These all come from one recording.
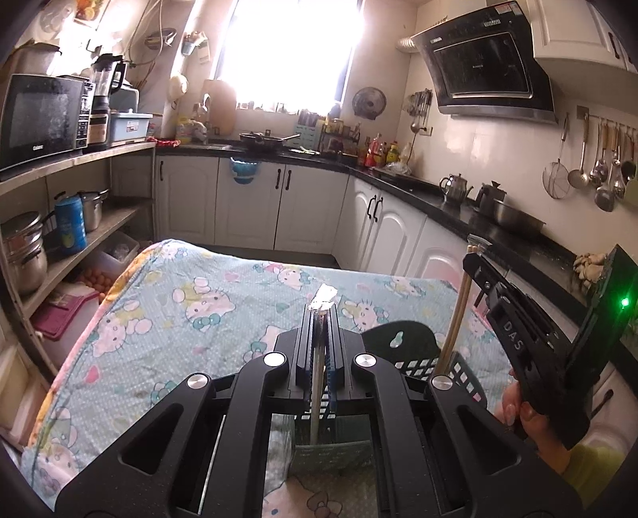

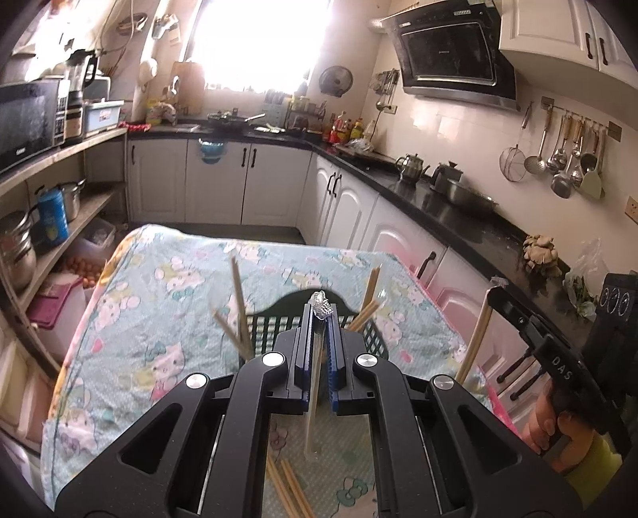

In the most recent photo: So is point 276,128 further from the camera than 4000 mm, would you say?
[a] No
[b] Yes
a
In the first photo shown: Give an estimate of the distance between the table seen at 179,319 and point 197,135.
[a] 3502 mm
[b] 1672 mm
b
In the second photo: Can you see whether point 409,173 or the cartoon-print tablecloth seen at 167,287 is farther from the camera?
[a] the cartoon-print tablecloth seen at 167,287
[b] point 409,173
b
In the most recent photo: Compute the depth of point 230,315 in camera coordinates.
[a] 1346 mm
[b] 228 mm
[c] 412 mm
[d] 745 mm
c
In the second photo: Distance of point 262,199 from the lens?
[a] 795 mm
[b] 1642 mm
b
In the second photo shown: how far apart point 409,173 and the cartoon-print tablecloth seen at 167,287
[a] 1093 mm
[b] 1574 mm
a
